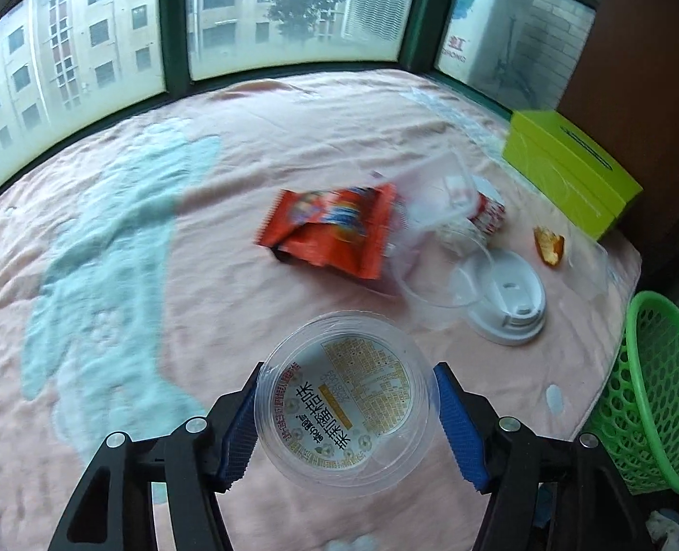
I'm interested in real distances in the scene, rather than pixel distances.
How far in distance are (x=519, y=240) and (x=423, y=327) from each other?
16.7 cm

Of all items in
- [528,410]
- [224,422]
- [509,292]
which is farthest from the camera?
[509,292]

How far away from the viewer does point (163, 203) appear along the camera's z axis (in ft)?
0.82

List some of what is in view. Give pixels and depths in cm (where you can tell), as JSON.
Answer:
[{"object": "soft pink blanket", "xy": [110, 264], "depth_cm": 20.7}, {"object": "clear lidded cup", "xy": [344, 400]}]

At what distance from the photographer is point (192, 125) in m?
0.36

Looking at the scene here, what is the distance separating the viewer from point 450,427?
8.7 centimetres

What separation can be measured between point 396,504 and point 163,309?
7.99 inches

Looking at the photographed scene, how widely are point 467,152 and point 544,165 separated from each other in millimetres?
118

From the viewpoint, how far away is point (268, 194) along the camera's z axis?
272 millimetres

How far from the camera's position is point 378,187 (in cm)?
21.5

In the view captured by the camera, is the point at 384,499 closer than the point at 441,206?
Yes

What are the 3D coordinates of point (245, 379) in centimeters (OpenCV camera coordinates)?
(-5.8, 6.3, 16.7)

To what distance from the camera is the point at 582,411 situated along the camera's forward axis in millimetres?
160

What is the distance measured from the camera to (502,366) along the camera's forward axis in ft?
0.60

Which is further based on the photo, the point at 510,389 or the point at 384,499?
the point at 510,389

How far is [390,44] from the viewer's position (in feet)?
2.04

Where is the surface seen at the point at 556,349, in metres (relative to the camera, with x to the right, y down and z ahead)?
(0.183, 0.060, 0.194)

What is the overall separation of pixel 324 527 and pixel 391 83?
2.352 feet
